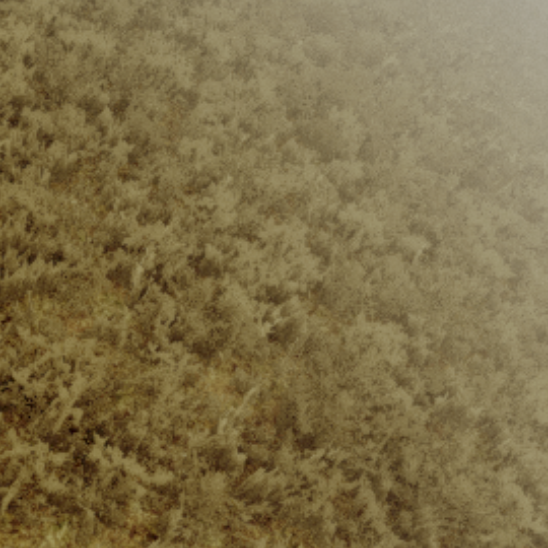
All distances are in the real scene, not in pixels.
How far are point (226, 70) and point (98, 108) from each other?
2.30m

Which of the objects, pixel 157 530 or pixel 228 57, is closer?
pixel 157 530

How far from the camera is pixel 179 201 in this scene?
6681 mm

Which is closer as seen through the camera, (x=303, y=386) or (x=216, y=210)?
(x=303, y=386)

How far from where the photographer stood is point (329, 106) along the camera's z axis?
9.19m

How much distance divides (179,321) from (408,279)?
3.10 m

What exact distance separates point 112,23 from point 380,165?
12.8ft

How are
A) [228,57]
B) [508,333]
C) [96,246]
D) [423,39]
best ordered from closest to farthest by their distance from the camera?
[96,246]
[508,333]
[228,57]
[423,39]

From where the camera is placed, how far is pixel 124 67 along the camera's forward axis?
7.51 metres

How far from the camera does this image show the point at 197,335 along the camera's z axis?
516 centimetres

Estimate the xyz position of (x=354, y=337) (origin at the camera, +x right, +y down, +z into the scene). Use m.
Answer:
(0.74, 0.54, 6.12)

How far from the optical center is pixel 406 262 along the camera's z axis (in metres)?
7.39

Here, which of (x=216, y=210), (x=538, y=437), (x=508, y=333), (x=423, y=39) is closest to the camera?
(x=216, y=210)

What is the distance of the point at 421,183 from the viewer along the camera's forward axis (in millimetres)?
9234

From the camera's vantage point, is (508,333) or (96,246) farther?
(508,333)

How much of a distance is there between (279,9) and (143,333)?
6.50m

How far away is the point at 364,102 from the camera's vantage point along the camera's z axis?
385 inches

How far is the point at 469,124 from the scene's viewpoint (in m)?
11.3

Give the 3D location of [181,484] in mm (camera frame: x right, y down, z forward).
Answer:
(-612, 1343, 4547)

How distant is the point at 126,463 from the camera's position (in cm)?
402

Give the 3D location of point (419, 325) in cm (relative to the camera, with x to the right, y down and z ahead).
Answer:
(151, 48, 694)

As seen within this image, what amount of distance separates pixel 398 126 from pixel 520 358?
3928 mm

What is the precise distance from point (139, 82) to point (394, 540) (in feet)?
17.6
